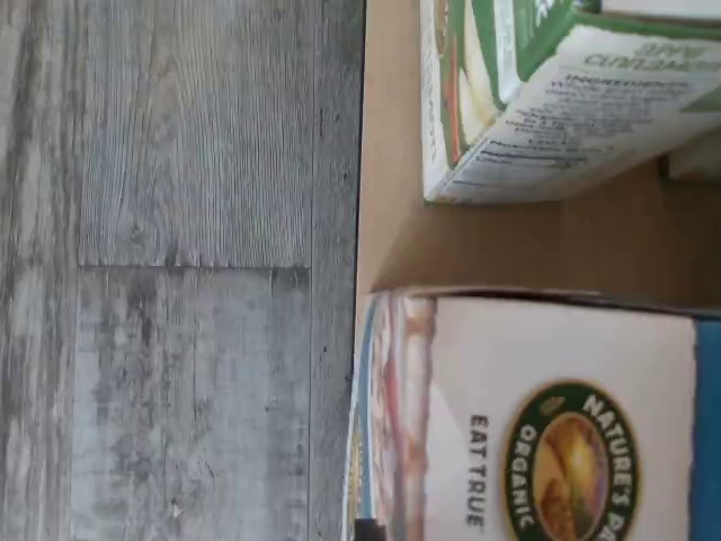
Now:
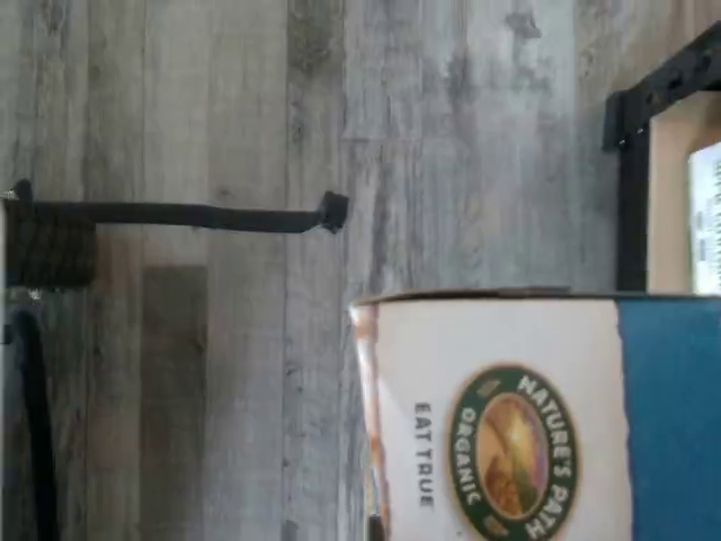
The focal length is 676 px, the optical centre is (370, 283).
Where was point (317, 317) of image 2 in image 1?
out of view
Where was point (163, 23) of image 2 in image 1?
out of view
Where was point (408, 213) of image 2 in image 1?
[65, 64]
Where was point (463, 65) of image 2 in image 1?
out of view
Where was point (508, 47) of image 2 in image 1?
out of view
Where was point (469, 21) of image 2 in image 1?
out of view
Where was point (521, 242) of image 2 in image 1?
[233, 108]
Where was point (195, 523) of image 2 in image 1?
out of view
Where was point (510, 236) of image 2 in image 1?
[218, 98]
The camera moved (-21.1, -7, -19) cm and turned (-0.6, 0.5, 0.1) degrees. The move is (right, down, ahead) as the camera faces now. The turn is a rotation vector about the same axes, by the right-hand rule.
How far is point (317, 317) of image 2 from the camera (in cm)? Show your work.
In image 1: out of view, so can't triangulate
Estimated depth ≈ 57.9 cm
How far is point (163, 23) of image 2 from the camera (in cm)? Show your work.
In image 1: out of view, so can't triangulate
Estimated depth ≈ 58.7 cm
